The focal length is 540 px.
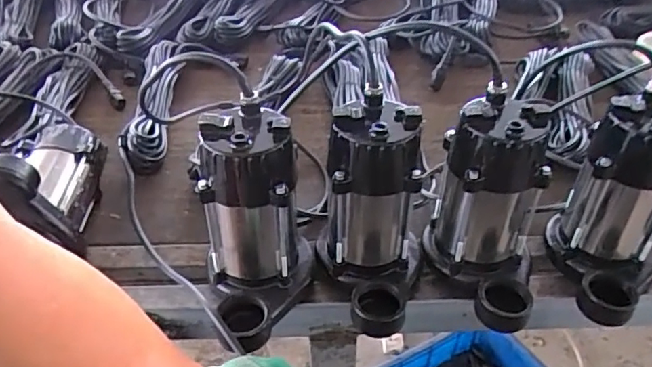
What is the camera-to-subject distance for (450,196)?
58.8 centimetres

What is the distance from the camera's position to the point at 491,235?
59.9 cm

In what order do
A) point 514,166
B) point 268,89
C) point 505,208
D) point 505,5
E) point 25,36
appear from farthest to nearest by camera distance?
point 505,5, point 25,36, point 268,89, point 505,208, point 514,166

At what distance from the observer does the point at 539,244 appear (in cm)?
66.9

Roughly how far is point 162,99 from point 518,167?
587mm

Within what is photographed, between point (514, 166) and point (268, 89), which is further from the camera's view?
point (268, 89)

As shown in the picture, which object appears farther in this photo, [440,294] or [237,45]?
[237,45]

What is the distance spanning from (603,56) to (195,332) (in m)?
0.94

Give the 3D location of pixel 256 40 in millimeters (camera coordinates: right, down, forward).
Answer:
(-136, -279, 1062)

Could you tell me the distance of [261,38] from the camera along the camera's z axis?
1061mm

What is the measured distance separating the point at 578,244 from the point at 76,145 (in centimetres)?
60.5

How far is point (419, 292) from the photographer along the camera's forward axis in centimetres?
61.1

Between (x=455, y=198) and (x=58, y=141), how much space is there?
484 millimetres

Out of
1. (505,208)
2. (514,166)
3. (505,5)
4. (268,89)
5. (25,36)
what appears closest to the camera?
(514,166)

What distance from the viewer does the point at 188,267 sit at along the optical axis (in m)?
0.64

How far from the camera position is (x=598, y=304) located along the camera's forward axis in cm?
57.8

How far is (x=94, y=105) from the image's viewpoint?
0.87 metres

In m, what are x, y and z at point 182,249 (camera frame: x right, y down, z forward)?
(-0.174, 0.080, 0.658)

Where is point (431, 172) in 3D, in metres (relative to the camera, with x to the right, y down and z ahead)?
(0.142, -0.015, 0.730)

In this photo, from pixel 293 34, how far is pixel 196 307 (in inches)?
24.07

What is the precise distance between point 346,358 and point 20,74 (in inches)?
27.31

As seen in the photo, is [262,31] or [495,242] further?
[262,31]

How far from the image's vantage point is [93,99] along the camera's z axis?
88.2cm
